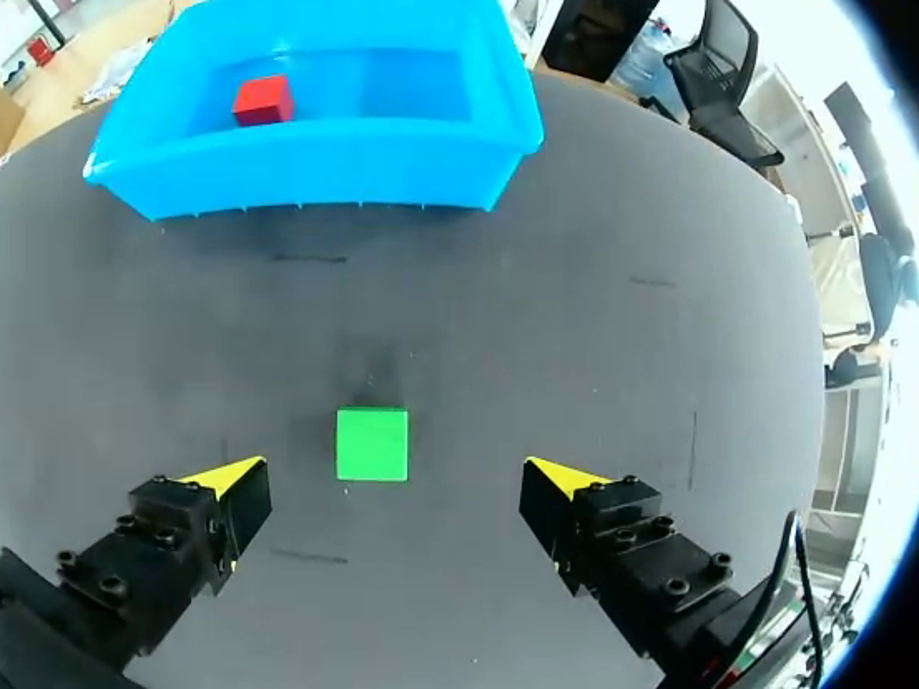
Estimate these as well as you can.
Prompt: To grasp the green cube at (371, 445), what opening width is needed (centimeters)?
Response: 2.9

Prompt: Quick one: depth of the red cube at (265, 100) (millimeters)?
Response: 153

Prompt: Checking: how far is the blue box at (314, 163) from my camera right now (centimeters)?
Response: 13.8

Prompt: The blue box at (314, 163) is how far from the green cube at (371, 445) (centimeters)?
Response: 12.4

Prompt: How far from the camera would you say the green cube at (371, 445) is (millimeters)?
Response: 135

